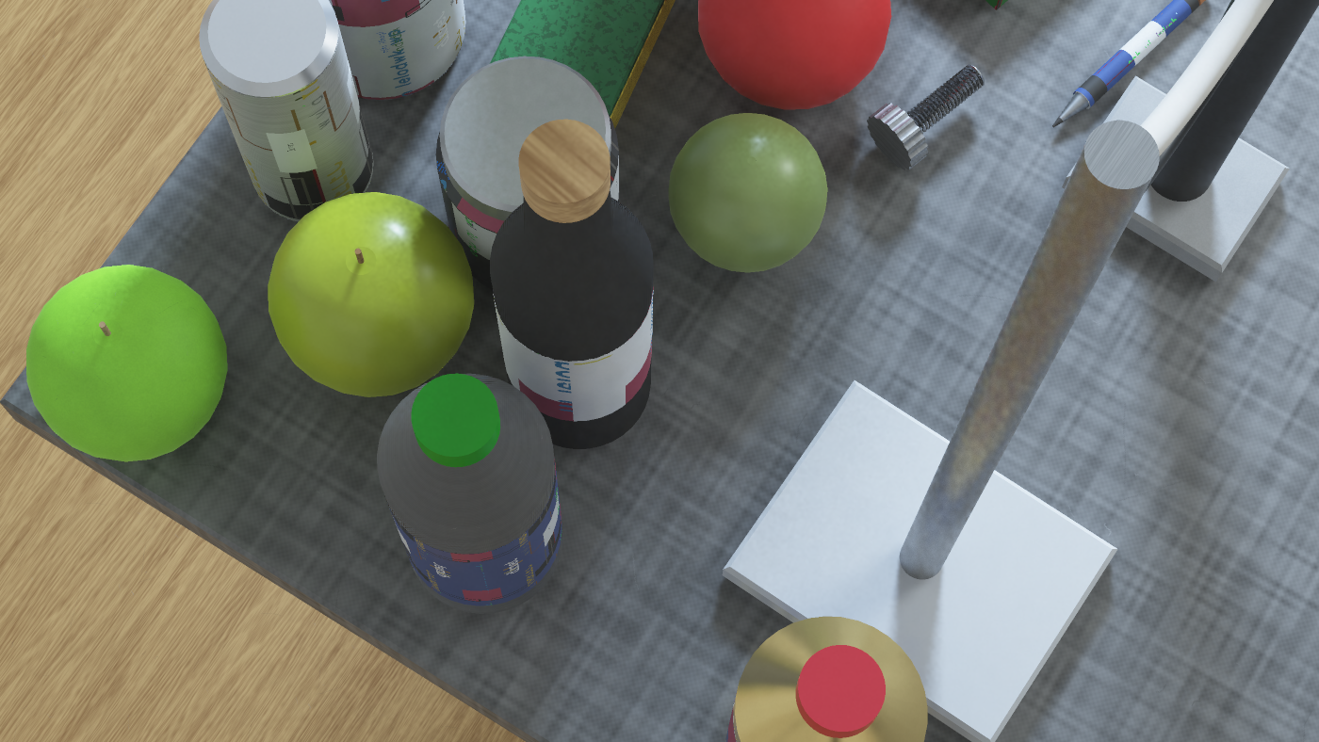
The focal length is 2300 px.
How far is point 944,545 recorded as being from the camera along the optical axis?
0.878 metres

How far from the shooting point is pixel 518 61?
0.910 m

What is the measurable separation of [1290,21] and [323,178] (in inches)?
15.30

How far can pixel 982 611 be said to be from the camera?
92.7cm

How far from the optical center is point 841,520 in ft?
3.078

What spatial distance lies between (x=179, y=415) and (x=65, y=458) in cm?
89.1

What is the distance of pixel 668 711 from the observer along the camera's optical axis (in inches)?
36.52

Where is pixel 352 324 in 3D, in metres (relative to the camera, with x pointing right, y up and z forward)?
(-0.121, 0.018, 0.903)

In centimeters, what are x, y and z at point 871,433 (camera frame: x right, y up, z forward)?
(8.8, -2.6, 95.0)

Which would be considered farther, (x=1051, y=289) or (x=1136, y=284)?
(x=1136, y=284)

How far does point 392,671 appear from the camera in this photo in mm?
1710

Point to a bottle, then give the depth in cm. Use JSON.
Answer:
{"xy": [829, 687], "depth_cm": 78.5}

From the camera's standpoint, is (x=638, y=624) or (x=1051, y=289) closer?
(x=1051, y=289)

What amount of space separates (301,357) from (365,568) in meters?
0.093

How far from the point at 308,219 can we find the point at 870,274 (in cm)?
24.1

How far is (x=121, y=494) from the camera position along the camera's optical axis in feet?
5.746

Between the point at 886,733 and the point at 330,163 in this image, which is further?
the point at 330,163

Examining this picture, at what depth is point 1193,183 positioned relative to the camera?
0.965 metres
